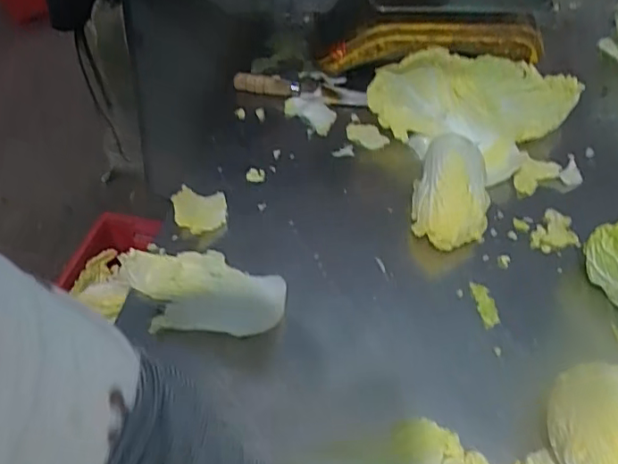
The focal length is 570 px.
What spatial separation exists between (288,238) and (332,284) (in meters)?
0.081

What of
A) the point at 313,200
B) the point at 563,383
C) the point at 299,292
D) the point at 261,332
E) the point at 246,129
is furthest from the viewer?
the point at 246,129

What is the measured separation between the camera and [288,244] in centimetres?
67.6

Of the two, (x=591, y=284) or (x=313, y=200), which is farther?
(x=313, y=200)

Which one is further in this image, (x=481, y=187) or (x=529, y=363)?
(x=481, y=187)

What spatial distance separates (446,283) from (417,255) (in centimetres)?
4.7

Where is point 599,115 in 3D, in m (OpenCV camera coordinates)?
(0.427, -0.171, 0.836)

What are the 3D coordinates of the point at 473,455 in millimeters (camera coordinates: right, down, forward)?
(144, 195, 497)

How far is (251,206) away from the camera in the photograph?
698mm

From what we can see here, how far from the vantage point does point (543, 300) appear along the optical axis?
62.9cm

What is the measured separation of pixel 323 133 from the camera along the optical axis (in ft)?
2.621

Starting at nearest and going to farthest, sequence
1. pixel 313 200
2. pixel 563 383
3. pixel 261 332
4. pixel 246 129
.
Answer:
1. pixel 563 383
2. pixel 261 332
3. pixel 313 200
4. pixel 246 129

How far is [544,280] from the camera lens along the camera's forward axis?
644 mm

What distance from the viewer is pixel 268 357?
1.921 feet

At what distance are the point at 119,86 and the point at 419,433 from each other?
694 millimetres

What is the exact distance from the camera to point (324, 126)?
0.796 meters

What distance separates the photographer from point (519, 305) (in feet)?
2.055

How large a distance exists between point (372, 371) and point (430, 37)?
1.535ft

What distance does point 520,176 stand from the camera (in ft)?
2.399

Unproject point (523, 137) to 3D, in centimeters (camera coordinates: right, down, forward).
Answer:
(28.7, -12.6, 76.1)

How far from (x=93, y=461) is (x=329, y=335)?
40.8 cm

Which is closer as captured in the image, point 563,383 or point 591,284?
point 563,383

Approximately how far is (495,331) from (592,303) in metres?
0.117
